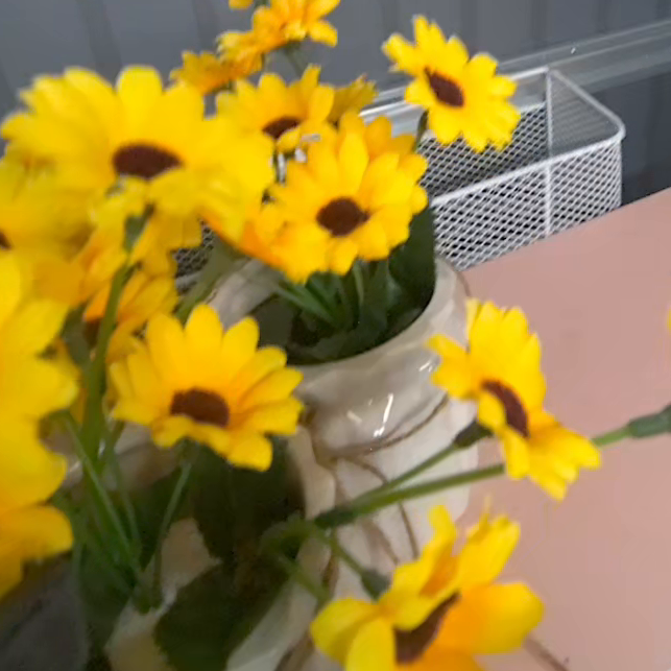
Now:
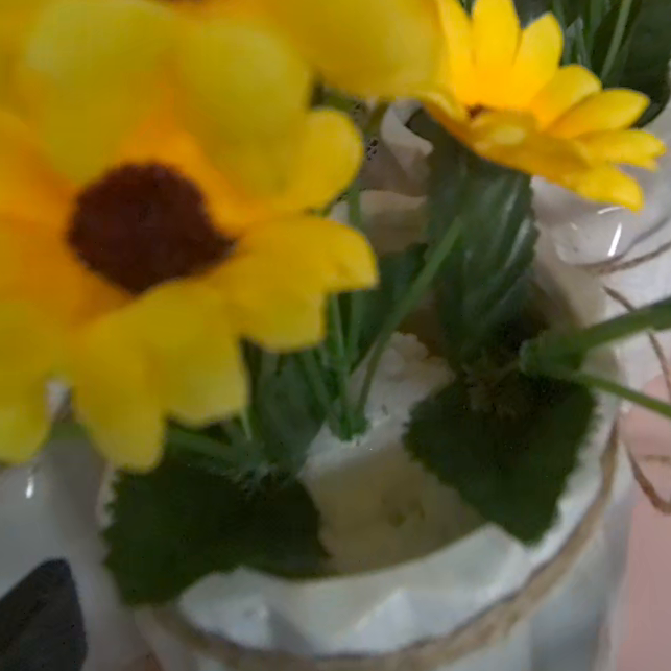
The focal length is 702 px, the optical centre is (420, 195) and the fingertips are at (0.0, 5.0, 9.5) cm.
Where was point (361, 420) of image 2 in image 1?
[158, 597]
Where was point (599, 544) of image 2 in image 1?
out of view
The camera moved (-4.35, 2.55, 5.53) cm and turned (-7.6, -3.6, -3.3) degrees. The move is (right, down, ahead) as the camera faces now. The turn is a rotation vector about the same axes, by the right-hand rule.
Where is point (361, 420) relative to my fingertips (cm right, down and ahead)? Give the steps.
In image 1: (158, 597)
Lens distortion: small
Corrected for the turn = (158, 597) rotated by (7.6, 3.6, 3.3) degrees = (203, 462)
Parallax in x = 203 - 361 = -158 px
Pixels from centre = 203 - 420 = -217 px
Depth = (focal length × move right - pixels from centre × move ahead) / parallax = (702 × (-4.35) - (-217) × 5.53) / (-158) = (-3053.7 - (-1200.01)) / (-158) = -1853.69 / (-158) = 11.7 cm
Right of the camera ≈ -1.0 cm
Down from the camera ≈ 3.5 cm
Offset = (right, down, depth) - fingertips = (-1.0, 3.5, 11.7) - (0.0, 5.0, 9.5) = (-1.0, -1.5, 2.2) cm
Between the fingers? no
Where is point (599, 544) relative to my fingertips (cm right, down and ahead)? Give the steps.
In image 1: out of view, so can't triangulate
Depth ≈ 10.2 cm
Right of the camera ≈ 2.6 cm
Down from the camera ≈ 4.8 cm
Offset = (right, down, depth) - fingertips = (2.6, 4.8, 10.2) - (0.0, 5.0, 9.5) = (2.6, -0.2, 0.7) cm
Between the fingers? maybe
